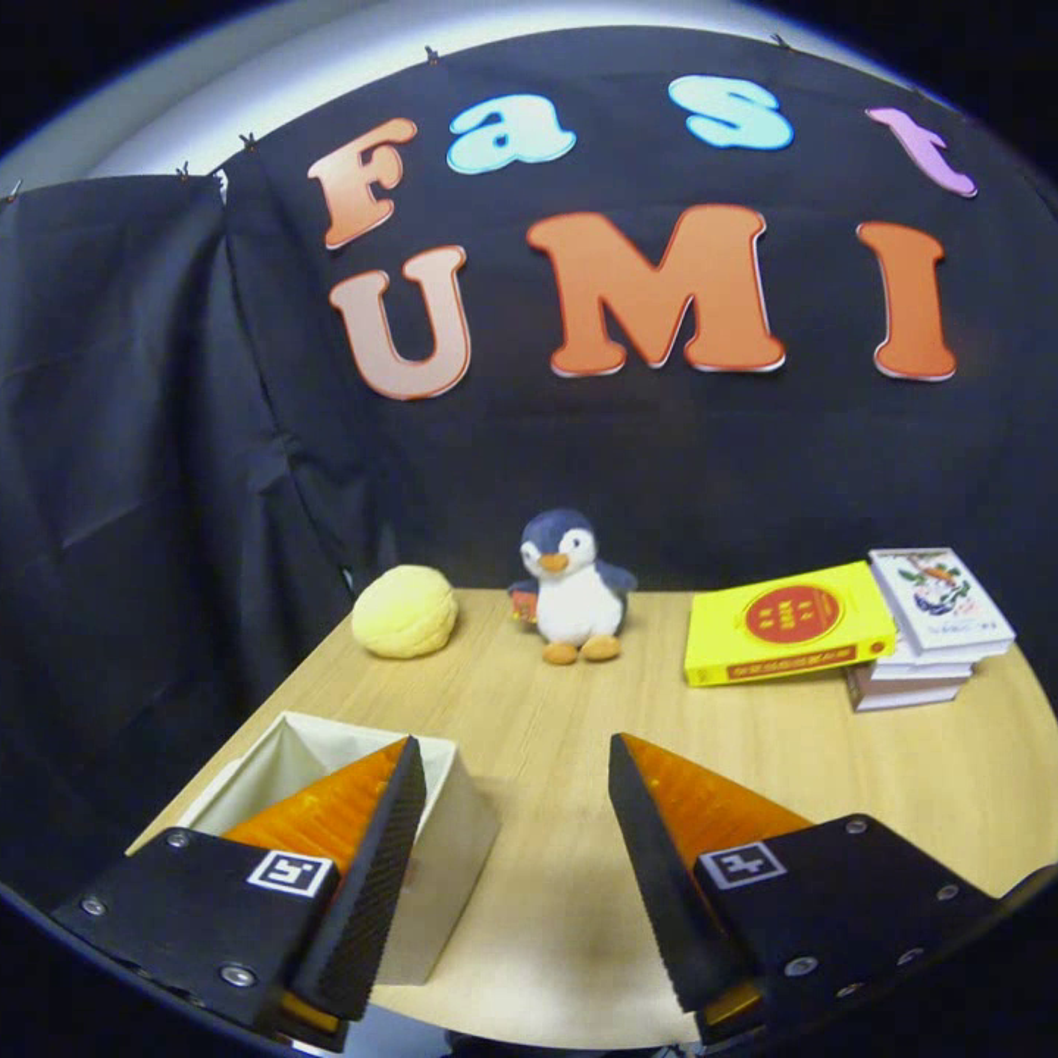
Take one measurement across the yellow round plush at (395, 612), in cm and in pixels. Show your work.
Actual size ~ 15.6 cm
Opposite edges: (353, 612), (456, 612)
Size in the image = 456 - 353 = 103 px
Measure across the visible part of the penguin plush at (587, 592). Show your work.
Actual size ~ 13.7 cm
Opposite edges: (530, 578), (624, 602)
Size in the image = sqrt((624 - 530)**2 + (602 - 578)**2) = 97 px
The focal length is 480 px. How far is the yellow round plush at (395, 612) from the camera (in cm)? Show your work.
Depth = focal length * actual size / size in the image = 480 * 15.6 / 103 = 72.7 cm
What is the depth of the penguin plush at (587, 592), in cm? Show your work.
Depth = focal length * actual size / size in the image = 480 * 13.7 / 97 = 67.8 cm
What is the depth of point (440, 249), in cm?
69.0
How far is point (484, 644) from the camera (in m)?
0.728
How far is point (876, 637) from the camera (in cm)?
42.7
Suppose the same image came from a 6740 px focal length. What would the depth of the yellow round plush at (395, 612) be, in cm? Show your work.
Depth = focal length * actual size / size in the image = 6740 * 15.6 / 103 = 1020.8 cm
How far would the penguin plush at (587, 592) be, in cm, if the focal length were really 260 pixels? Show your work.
Depth = focal length * actual size / size in the image = 260 * 13.7 / 97 = 36.7 cm
